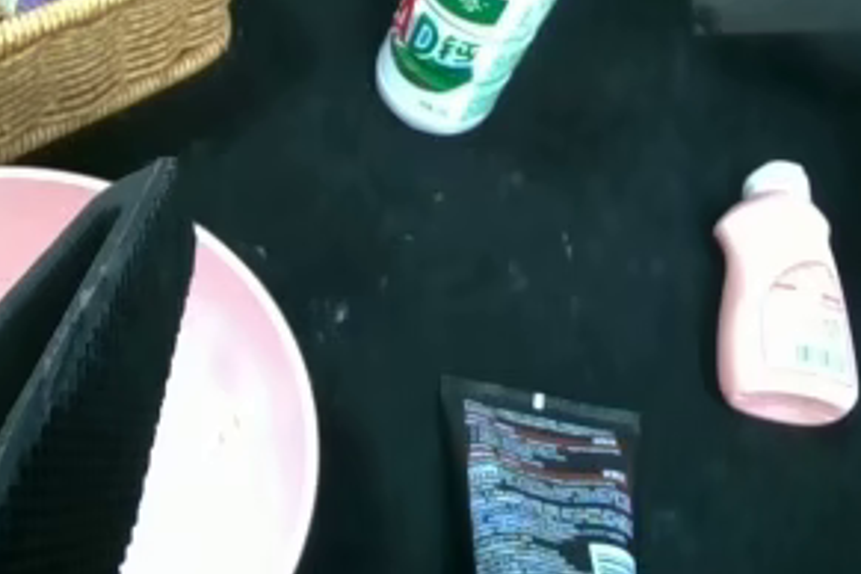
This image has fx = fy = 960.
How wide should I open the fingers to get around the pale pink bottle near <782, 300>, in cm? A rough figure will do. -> Approximately 5 cm
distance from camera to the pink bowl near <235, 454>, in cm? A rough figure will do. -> Approximately 27 cm
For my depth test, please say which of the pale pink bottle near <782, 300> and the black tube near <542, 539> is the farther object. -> The pale pink bottle
